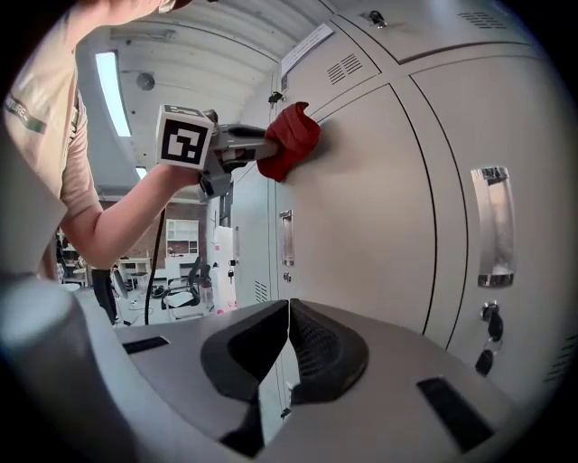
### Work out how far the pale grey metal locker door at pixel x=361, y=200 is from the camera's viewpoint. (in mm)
152

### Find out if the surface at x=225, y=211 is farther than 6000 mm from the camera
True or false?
False.

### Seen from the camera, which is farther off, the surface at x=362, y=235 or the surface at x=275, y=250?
surface at x=275, y=250

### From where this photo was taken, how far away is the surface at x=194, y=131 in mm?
118

